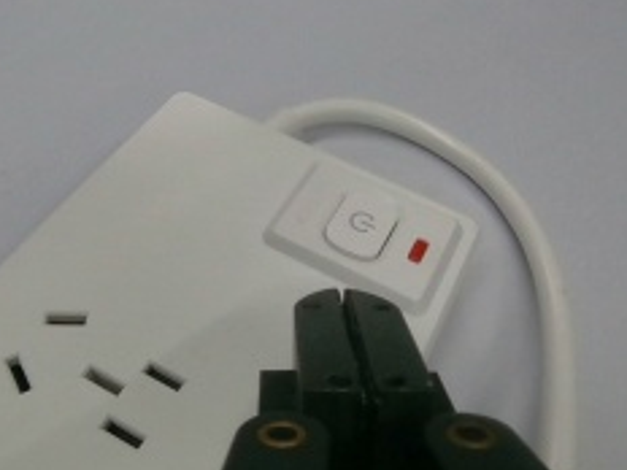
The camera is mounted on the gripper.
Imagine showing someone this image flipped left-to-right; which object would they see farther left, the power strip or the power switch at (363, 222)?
the power switch

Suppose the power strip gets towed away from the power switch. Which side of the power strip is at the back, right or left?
right

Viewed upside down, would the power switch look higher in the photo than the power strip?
no

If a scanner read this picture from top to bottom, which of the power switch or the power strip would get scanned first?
the power switch

